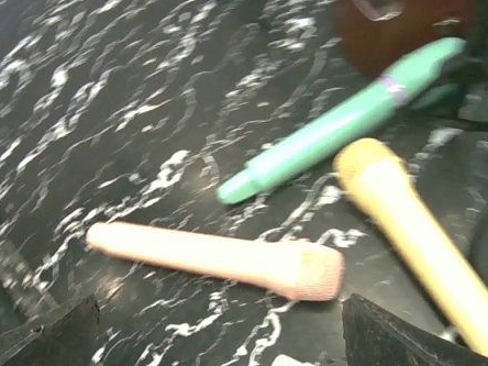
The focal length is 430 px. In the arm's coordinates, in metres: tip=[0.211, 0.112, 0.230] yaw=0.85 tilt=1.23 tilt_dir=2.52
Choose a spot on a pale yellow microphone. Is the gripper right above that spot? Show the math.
Pale yellow microphone: at (374, 177)
Spot straight below the gripper: (292, 360)
Offset right in the picture ~ 0.073 m
Offset up in the picture ~ 0.131 m
Picture right, in the arm's axes = (cos(yaw), sin(yaw)) = (cos(0.85), sin(0.85)) = (0.660, 0.751)
Picture up, in the arm's axes = (-sin(yaw), cos(yaw)) = (-0.751, 0.660)
Move = offset right * picture right + offset up * picture up = 0.073 * (0.660, 0.751) + 0.131 * (-0.751, 0.660) = (-0.050, 0.141) m
New position = tip + move = (0.211, 0.112) + (-0.050, 0.141) = (0.161, 0.253) m
Distance to move = sqrt((-0.050)**2 + 0.141**2) = 0.150 m
Lined up (within 0.02 m)? 0.150 >= 0.02, so no
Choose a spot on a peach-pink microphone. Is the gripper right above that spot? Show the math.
Peach-pink microphone: at (296, 269)
Spot straight below the gripper: (292, 360)
Offset right in the picture ~ 0.010 m
Offset up in the picture ~ 0.063 m
Picture right, in the arm's axes = (cos(yaw), sin(yaw)) = (cos(0.85), sin(0.85)) = (0.660, 0.751)
Picture up, in the arm's axes = (-sin(yaw), cos(yaw)) = (-0.751, 0.660)
Move = offset right * picture right + offset up * picture up = 0.010 * (0.660, 0.751) + 0.063 * (-0.751, 0.660) = (-0.041, 0.049) m
New position = tip + move = (0.211, 0.112) + (-0.041, 0.049) = (0.170, 0.161) m
Distance to move = sqrt((-0.041)**2 + 0.049**2) = 0.064 m
Lined up (within 0.02 m)? 0.064 >= 0.02, so no
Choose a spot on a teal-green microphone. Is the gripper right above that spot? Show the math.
Teal-green microphone: at (318, 141)
Spot straight below the gripper: (292, 360)
Offset right in the picture ~ 0.033 m
Offset up in the picture ~ 0.179 m
Picture right, in the arm's axes = (cos(yaw), sin(yaw)) = (cos(0.85), sin(0.85)) = (0.660, 0.751)
Picture up, in the arm's axes = (-sin(yaw), cos(yaw)) = (-0.751, 0.660)
Move = offset right * picture right + offset up * picture up = 0.033 * (0.660, 0.751) + 0.179 * (-0.751, 0.660) = (-0.113, 0.143) m
New position = tip + move = (0.211, 0.112) + (-0.113, 0.143) = (0.098, 0.255) m
Distance to move = sqrt((-0.113)**2 + 0.143**2) = 0.182 m
Lined up (within 0.02 m)? 0.182 >= 0.02, so no
